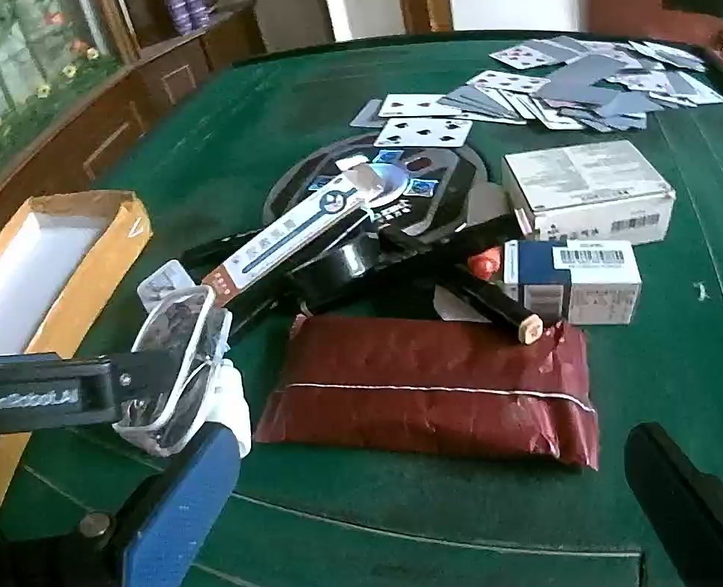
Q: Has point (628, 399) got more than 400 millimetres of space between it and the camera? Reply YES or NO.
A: NO
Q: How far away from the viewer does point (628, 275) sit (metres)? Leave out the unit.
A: 0.218
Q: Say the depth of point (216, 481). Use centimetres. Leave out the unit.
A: 9.8
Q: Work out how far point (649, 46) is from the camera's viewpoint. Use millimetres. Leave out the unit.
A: 486
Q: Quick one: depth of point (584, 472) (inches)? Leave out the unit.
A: 7.4
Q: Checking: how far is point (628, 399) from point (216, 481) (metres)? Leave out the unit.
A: 0.203
